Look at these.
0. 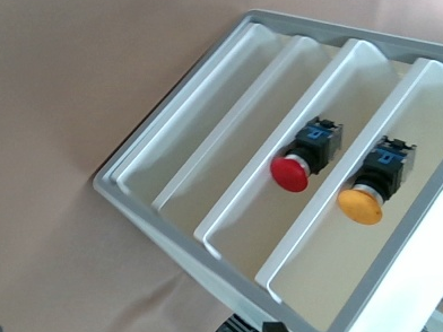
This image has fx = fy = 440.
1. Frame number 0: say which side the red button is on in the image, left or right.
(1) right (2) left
1
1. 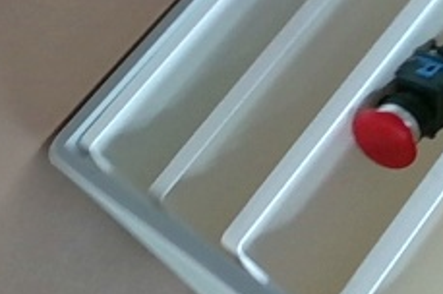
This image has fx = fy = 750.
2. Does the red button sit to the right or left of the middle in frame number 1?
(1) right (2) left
1
